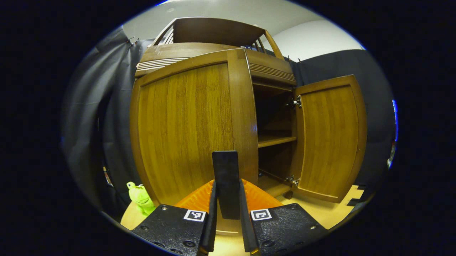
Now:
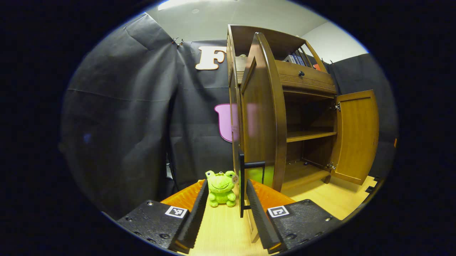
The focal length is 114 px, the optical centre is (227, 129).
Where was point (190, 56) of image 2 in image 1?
[136, 55]
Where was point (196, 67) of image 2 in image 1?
[137, 65]
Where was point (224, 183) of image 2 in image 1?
[142, 198]
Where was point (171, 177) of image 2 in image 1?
[111, 184]
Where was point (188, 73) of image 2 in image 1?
[129, 72]
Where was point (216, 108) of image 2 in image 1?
hidden
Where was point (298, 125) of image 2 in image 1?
hidden
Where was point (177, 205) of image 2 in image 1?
on the gripper
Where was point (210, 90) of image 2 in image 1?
hidden
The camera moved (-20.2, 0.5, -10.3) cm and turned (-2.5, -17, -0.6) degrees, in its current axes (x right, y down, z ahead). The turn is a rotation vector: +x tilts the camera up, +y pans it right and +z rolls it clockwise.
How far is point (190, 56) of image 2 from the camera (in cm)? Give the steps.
Match in image 1: (136, 55)
Lens distortion: too large to triangulate
Depth ≈ 66.0 cm
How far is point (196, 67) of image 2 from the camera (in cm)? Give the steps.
Match in image 1: (137, 65)
Lens distortion: too large to triangulate
Depth ≈ 67.1 cm
